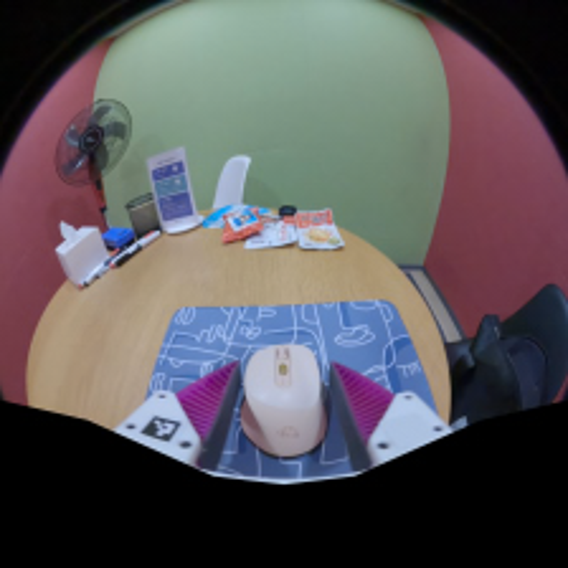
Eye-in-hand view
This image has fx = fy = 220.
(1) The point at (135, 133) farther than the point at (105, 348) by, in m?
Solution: 0.629 metres.
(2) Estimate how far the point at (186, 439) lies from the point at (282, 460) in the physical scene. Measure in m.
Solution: 0.120 metres.
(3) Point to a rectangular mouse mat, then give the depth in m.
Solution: (267, 330), 0.255 metres
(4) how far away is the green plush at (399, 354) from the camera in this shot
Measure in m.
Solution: Green plush not visible.
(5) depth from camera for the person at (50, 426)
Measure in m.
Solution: Not in this picture.
